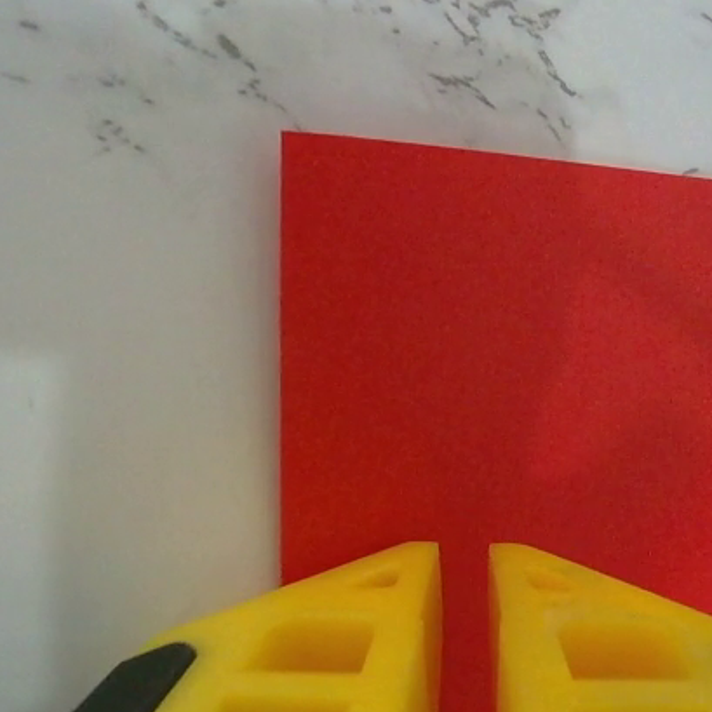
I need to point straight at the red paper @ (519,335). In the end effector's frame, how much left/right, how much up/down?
0.7 centimetres right, 2.9 centimetres up
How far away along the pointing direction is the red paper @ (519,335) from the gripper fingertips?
approx. 1.8 centimetres
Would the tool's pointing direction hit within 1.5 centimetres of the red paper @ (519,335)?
no
